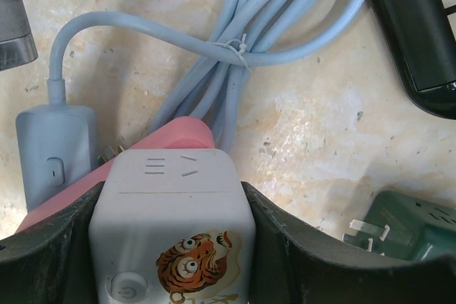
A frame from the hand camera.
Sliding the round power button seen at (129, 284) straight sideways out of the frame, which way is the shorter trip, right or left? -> Left.
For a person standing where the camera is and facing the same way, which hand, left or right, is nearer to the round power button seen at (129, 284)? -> Left.
